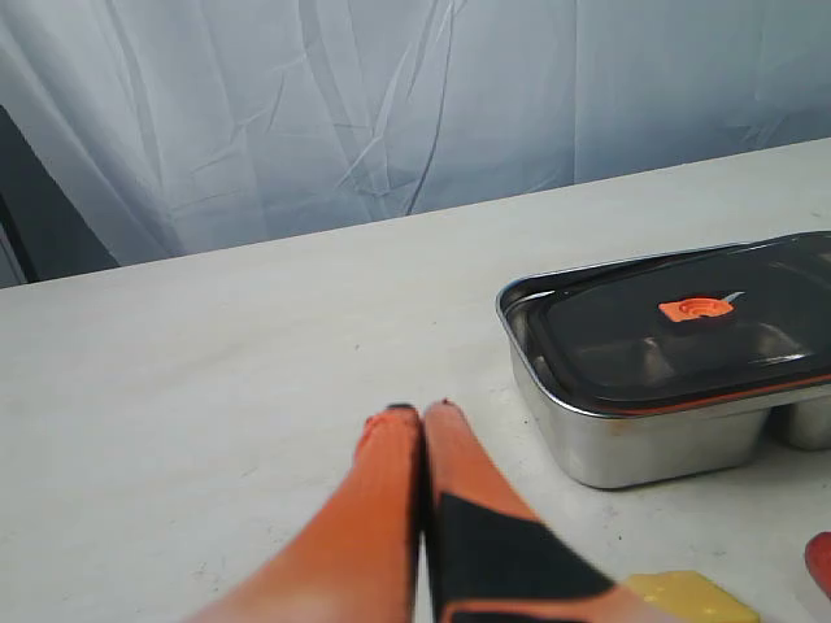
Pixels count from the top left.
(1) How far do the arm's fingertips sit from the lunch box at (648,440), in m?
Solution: 0.234
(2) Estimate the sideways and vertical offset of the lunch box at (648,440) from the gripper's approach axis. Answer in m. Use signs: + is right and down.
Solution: (0.115, 0.113)
